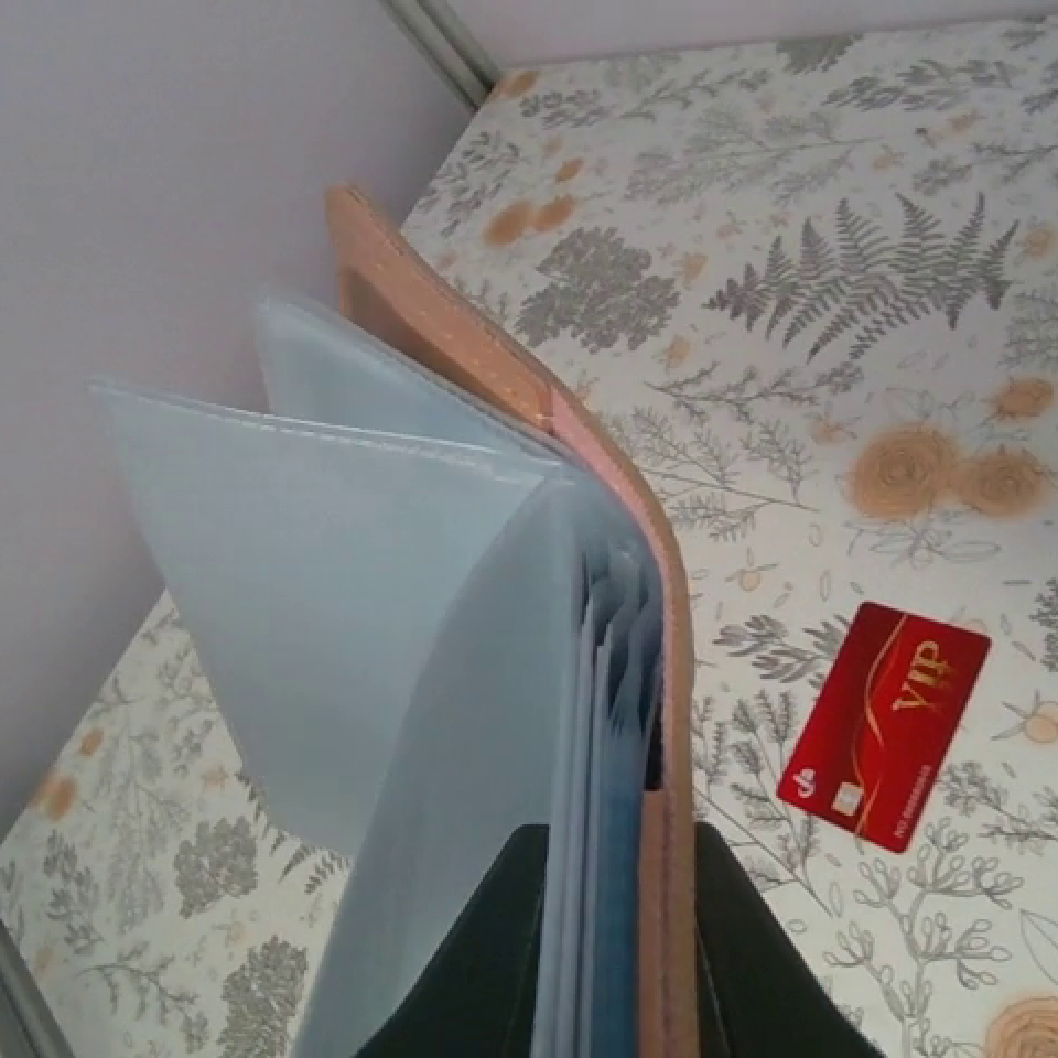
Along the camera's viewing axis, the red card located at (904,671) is 36 centimetres out.
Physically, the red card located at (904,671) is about 8 centimetres in length.
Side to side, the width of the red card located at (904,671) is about 5 centimetres.
